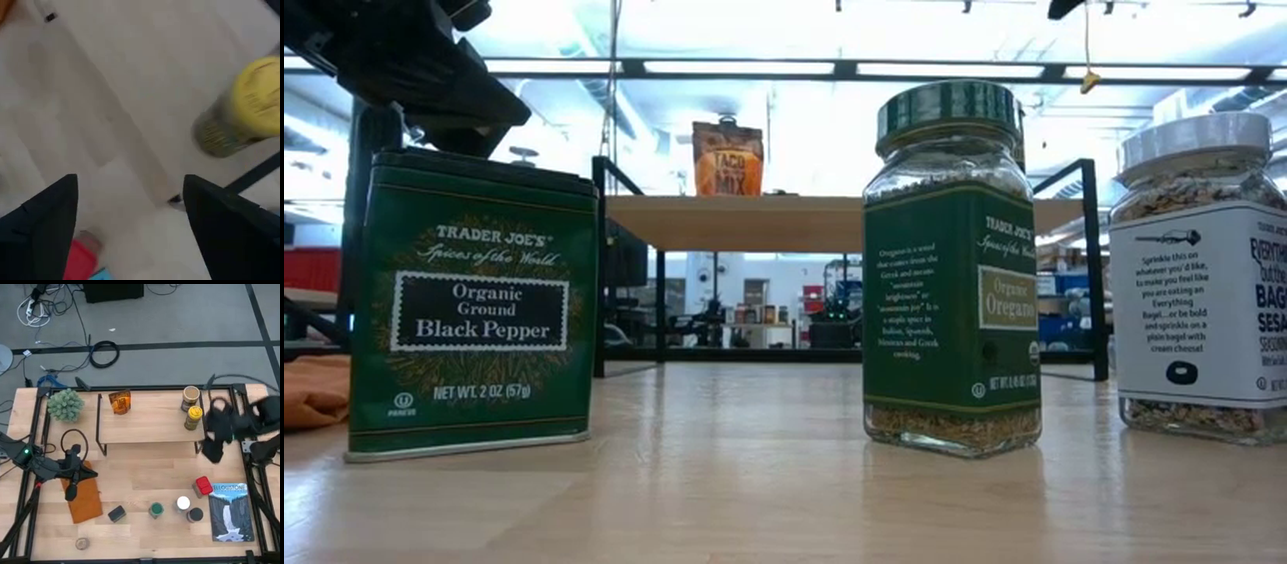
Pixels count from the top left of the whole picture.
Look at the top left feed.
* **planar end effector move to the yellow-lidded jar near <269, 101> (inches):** right by 3.4 and up by 1.0
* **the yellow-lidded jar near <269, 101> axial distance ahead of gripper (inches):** 2.0
